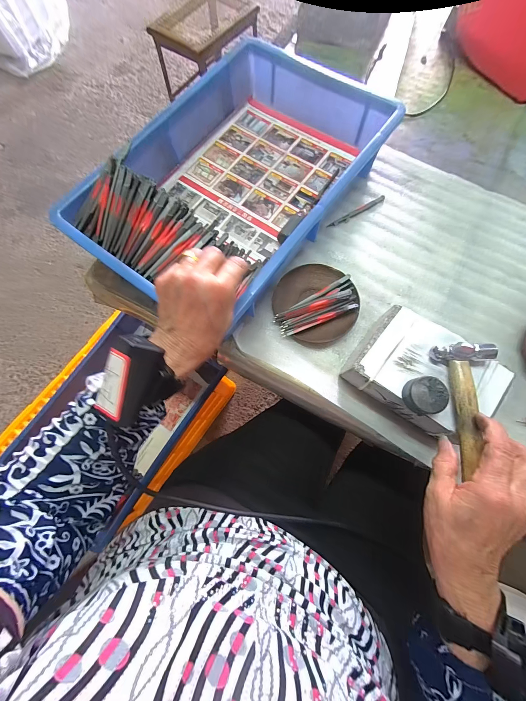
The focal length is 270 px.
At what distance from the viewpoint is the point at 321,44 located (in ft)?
1.738

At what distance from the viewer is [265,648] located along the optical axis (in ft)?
0.595

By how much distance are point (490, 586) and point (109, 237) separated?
52.8 centimetres

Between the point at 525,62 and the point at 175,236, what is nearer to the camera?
the point at 175,236

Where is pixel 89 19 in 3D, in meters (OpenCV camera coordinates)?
(-0.907, -1.736, 1.408)

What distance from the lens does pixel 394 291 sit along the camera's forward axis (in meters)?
0.387

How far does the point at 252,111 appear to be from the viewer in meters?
0.484

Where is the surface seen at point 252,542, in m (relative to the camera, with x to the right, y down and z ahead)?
(-0.011, 0.198, 0.277)

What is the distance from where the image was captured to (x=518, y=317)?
0.362 meters

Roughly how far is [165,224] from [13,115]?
163.1 centimetres

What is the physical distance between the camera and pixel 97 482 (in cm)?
26.0

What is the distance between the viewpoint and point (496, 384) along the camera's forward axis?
0.288 m

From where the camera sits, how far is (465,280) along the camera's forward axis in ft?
1.267

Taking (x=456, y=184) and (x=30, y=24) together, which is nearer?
(x=456, y=184)

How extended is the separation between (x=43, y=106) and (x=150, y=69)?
53.2 centimetres

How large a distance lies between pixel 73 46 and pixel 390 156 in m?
1.953

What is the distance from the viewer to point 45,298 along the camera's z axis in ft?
3.253

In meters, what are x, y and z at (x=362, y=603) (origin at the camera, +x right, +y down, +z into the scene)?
(0.109, 0.276, 0.294)

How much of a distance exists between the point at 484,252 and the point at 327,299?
0.833 feet

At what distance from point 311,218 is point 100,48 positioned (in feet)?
6.359

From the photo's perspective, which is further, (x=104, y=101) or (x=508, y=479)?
(x=104, y=101)

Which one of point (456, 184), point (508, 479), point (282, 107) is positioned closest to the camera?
point (508, 479)

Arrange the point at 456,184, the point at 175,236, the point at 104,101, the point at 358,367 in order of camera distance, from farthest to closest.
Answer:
the point at 104,101, the point at 456,184, the point at 175,236, the point at 358,367
